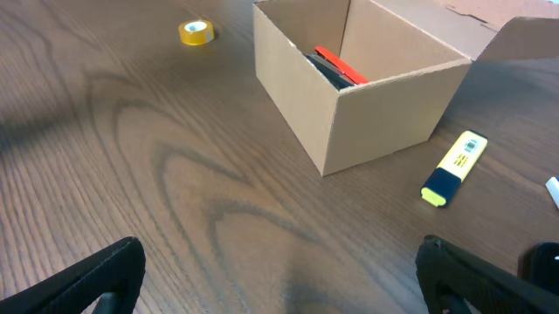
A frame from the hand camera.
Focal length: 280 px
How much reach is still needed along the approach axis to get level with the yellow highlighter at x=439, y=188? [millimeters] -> 147 mm
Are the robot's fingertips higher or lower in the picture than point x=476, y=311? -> Higher
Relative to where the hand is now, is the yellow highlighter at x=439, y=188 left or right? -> Right
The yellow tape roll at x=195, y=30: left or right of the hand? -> Left
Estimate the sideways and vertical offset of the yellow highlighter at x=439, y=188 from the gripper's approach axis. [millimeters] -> 145 mm to the right, then 61 mm down
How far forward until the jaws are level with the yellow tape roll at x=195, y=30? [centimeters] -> 42.1 cm
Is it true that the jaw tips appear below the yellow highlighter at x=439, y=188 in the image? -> Yes
